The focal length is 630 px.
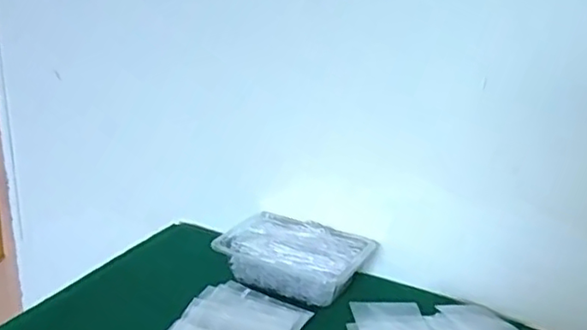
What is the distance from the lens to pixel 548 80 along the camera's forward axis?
0.962m

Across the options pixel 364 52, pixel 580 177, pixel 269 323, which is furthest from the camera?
pixel 364 52

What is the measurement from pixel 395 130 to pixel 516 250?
0.896ft

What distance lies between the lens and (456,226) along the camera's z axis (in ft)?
3.406

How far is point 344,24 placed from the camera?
102.8 centimetres

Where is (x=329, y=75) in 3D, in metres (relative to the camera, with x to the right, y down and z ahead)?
(0.062, -0.153, 1.067)

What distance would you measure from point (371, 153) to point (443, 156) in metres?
0.126

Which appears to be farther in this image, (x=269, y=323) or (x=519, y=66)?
(x=519, y=66)

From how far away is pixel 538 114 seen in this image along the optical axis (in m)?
0.968

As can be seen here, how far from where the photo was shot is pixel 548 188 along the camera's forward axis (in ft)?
3.142

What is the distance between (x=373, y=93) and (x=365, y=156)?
0.374 ft

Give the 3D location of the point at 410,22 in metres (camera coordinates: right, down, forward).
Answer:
(0.187, -0.228, 1.002)

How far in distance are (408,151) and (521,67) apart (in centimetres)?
22.3

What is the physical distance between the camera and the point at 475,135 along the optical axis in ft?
3.309

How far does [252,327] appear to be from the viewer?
2.224ft

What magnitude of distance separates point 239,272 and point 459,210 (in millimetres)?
438

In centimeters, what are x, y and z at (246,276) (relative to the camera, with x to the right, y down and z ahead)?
(-5.7, 13.6, 76.0)

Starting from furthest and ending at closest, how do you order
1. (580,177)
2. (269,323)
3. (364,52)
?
(364,52) > (580,177) > (269,323)

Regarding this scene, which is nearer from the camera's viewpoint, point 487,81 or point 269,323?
point 269,323

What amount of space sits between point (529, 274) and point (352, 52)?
45.2 cm

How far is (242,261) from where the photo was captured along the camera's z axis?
763mm

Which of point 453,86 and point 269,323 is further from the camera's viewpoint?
point 453,86

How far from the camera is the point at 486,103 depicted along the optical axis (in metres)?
0.995
